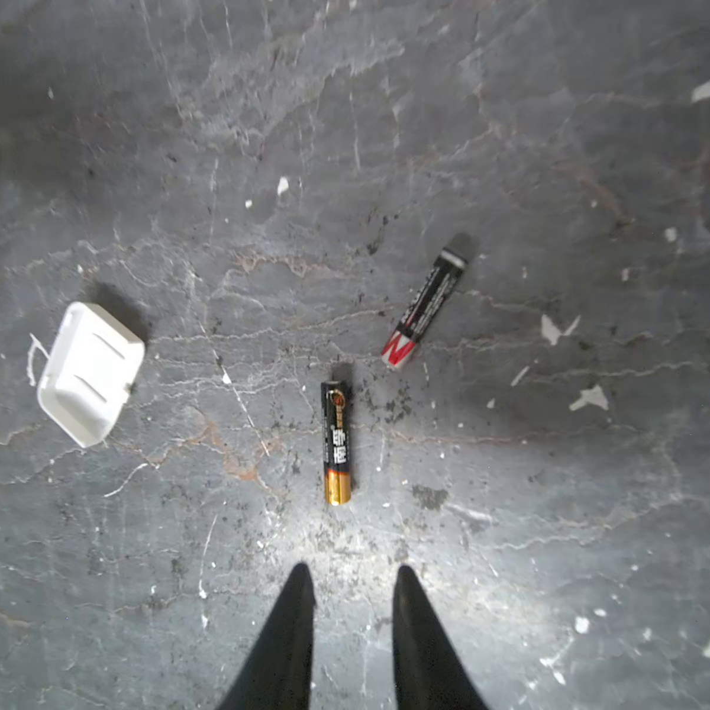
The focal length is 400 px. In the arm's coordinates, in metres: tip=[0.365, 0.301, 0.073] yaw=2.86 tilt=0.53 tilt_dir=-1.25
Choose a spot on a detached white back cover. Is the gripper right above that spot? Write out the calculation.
Detached white back cover: at (89, 371)
Where the gripper would land: (399, 490)
Gap right in the image: about -0.145 m
Gap up in the image: about 0.041 m
Image right, in the arm's axes = (cos(yaw), sin(yaw)) = (cos(2.86), sin(2.86)) = (-0.961, 0.278)
Image up, in the arm's axes = (-sin(yaw), cos(yaw)) = (-0.278, -0.961)
Move = gap right * image right + gap up * image up = -0.145 * (-0.961, 0.278) + 0.041 * (-0.278, -0.961) = (0.128, -0.080) m
Goal = tip + move = (0.365, 0.301) + (0.128, -0.080) = (0.493, 0.221) m
Distance to move = sqrt(0.128^2 + (-0.080)^2) = 0.151 m
Lined up (within 0.02 m)? 0.151 >= 0.02, so no
